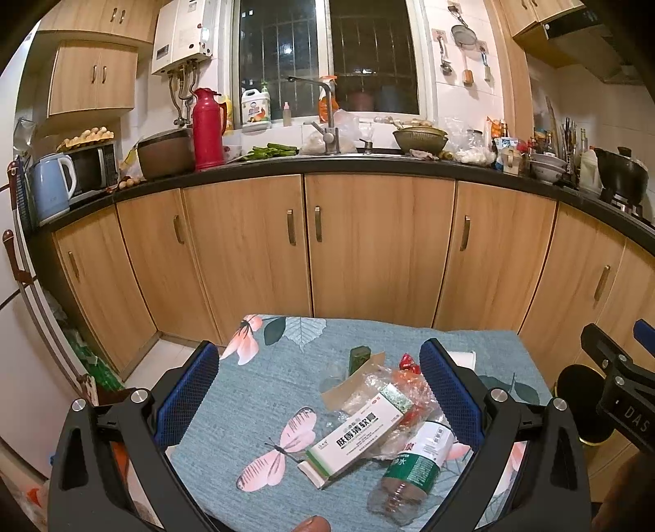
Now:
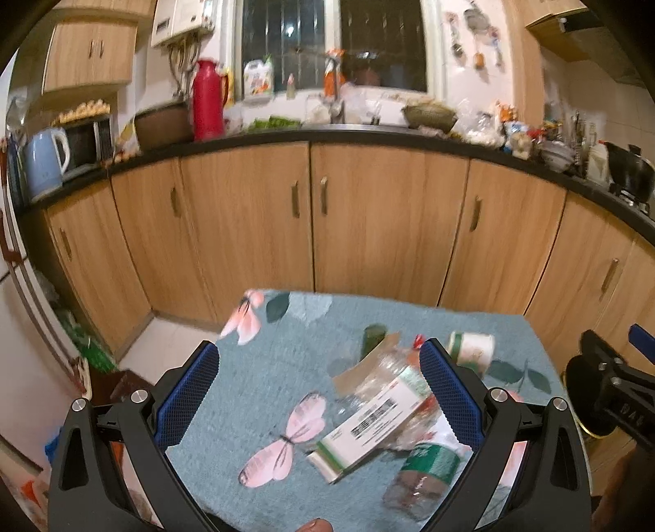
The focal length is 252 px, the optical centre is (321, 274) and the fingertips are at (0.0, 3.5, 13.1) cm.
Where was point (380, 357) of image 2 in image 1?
[365, 375]
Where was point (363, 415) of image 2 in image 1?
[347, 428]
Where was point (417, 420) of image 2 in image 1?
[398, 431]
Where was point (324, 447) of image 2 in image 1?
[312, 456]
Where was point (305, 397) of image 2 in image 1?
[298, 412]
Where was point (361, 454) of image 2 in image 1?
[346, 462]
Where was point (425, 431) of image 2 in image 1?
[406, 442]
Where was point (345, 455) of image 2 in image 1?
[331, 464]
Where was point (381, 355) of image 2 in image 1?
[366, 373]
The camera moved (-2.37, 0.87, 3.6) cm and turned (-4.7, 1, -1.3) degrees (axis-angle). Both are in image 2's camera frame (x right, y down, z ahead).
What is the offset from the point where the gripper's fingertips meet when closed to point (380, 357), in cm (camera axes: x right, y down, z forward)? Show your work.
Match in image 1: (365, 375)
Lens distortion: small
Without the rotation = (365, 375) rotated by (4.7, -1, 1.3) degrees = (357, 352)
Shift in x = 357 - 380 = -23 px
Pixels from centre = 357 - 321 = 36 px
Depth = (focal length * move right - pixels from centre * move ahead) / shift = (252 * (-2.37) - 36 * 3.6) / (-23) = (-597.24 - 129.6) / (-23) = -726.84 / (-23) = 31.6 cm
Right of the camera ~ 7.8 cm
Down from the camera ~ 11.0 cm
Offset = (right, down, depth) - fingertips = (7.8, 11.0, 31.6) - (0.0, 3.5, 13.1) = (7.8, 7.5, 18.5) cm
Between the fingers? no
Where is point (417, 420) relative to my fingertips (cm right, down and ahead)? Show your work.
Match in image 1: (398, 431)
Lens distortion: too large to triangulate
Depth by eye ~ 24.2 cm
Right of the camera ~ 11.1 cm
Down from the camera ~ 16.9 cm
Offset = (right, down, depth) - fingertips = (11.1, 16.9, 24.2) - (0.0, 3.5, 13.1) = (11.1, 13.4, 11.1) cm
Between the fingers? no
